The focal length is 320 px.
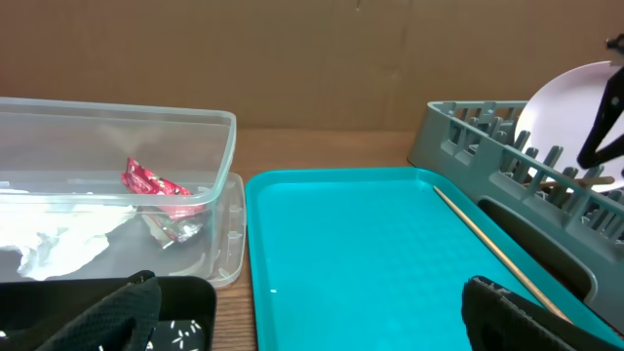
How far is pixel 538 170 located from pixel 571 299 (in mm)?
142

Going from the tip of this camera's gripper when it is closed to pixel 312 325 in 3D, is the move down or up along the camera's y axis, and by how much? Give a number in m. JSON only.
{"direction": "down", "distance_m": 0.091}

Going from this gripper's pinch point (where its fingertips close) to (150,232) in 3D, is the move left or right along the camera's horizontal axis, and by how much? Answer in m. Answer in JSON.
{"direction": "left", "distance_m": 0.128}

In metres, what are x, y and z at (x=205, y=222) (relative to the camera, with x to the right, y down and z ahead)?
(-0.087, 0.037, 0.255)

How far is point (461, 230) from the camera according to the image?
395mm

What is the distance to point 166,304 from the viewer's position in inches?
9.68

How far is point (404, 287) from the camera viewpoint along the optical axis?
30.8cm

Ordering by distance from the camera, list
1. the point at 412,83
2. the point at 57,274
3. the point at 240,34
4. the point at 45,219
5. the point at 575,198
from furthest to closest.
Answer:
the point at 412,83 → the point at 240,34 → the point at 575,198 → the point at 57,274 → the point at 45,219

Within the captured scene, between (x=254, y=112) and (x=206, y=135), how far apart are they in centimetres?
21.5

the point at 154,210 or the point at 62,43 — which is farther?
the point at 62,43

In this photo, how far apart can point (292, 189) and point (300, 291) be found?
0.551ft

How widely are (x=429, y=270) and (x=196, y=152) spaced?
12.20 inches

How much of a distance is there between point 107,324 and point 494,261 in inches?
14.98

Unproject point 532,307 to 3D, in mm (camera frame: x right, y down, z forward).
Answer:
(50, 30, 71)

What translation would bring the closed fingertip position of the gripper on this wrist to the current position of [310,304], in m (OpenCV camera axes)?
(-0.002, 0.080, 0.186)

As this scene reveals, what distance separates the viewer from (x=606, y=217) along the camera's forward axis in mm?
295

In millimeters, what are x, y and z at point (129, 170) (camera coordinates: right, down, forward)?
(-223, -8, 380)

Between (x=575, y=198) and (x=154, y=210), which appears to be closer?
(x=154, y=210)

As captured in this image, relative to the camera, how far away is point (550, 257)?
348 mm

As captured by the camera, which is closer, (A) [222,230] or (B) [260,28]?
(A) [222,230]

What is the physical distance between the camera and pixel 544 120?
50.6 cm

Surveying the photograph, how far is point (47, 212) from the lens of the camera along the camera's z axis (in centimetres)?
21.9

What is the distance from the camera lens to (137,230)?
0.804ft

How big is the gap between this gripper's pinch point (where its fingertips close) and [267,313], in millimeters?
195

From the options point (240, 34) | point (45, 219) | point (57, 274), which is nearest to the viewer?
point (45, 219)

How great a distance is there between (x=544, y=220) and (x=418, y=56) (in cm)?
37.6

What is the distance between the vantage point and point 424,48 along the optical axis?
59.3cm
